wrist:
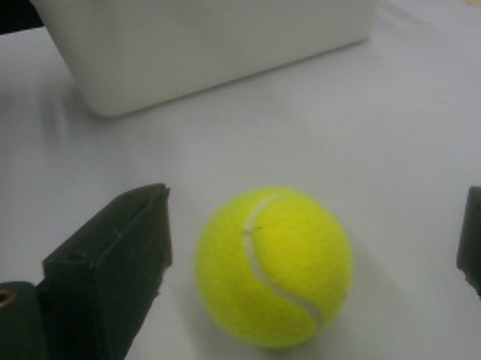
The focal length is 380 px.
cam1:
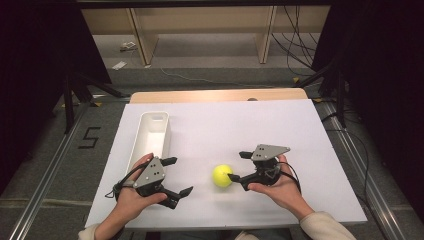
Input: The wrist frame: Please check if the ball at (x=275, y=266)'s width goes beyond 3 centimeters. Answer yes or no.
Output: Yes.
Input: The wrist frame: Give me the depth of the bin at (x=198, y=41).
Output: 27.9 centimeters.
